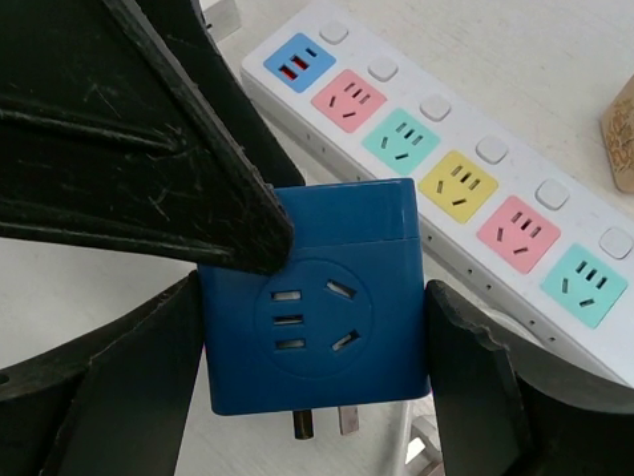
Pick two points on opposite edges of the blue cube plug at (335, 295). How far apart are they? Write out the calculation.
Physical size ≈ 5.7 cm
Edges: (203, 306), (423, 288)
Size in pixels = √((423 − 203)² + (306 − 288)²) = 221 px
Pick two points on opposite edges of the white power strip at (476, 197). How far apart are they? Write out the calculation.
Physical size ≈ 8.2 cm
Edges: (434, 255), (518, 140)
Size in pixels = √((518 − 434)² + (255 − 140)²) = 142 px
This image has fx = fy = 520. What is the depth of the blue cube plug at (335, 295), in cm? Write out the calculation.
Distance = focal length × physical size / size in pixels = 520 × 5.7 / 221 = 13.4 cm
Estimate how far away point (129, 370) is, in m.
0.09
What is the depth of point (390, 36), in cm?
36.6
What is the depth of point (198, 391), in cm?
28.7
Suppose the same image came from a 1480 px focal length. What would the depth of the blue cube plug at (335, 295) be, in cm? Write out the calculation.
Distance = focal length × physical size / size in pixels = 1480 × 5.7 / 221 = 38.2 cm
